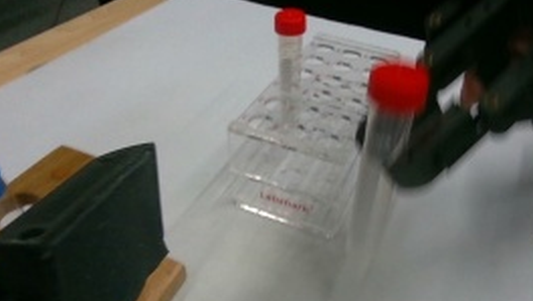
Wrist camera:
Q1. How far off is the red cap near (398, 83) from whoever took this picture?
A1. The red cap near (398, 83) sits about 15.1 centimeters away.

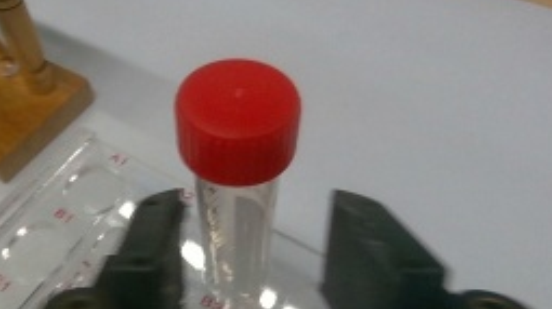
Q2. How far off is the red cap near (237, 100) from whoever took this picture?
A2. The red cap near (237, 100) sits about 7.5 centimeters away.

